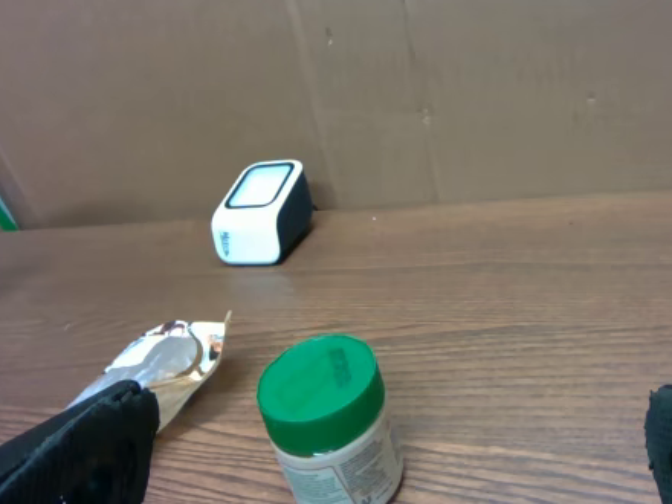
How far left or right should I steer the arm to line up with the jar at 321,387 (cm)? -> left 4.7
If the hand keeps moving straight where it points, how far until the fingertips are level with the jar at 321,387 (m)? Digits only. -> 0.127
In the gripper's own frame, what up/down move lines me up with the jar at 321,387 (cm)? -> down 11.1
